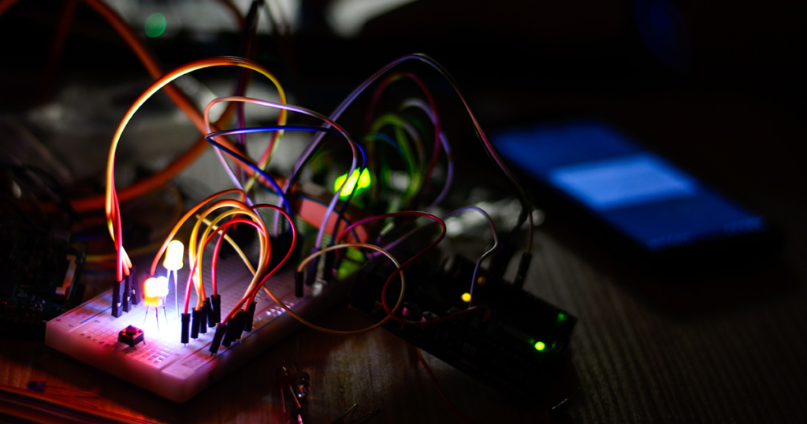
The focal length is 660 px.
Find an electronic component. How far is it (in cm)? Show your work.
Pixel: (171, 349)
Edge pixels: (47, 344), (345, 293)
Size in the image = √((345 - 47)² + (344 - 293)²) = 302 px
True size ≈ 8.8 cm
Distance from the camera = focal length · true size / size in the image = 660 · 8.8 / 302 = 19.2 cm
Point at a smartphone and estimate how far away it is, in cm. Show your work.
Pixel: (634, 198)
Edge pixels: (494, 133), (770, 259)
Size in the image = √((770 - 494)² + (259 - 133)²) = 303 px
True size ≈ 13.0 cm
Distance from the camera = focal length · true size / size in the image = 660 · 13.0 / 303 = 28.3 cm
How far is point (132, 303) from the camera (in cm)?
20.2
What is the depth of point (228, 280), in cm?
21.7
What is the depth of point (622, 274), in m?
0.264
